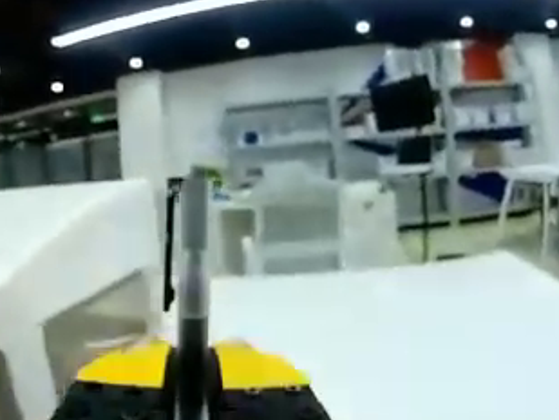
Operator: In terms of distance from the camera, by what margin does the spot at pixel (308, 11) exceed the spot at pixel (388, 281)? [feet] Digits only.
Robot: 10.5
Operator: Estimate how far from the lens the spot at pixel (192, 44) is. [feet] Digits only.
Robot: 15.0
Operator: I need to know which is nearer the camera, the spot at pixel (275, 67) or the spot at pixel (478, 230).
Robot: spot at pixel (478, 230)
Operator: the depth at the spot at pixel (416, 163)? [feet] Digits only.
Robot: 9.0
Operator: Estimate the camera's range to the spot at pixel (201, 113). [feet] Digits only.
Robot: 17.0
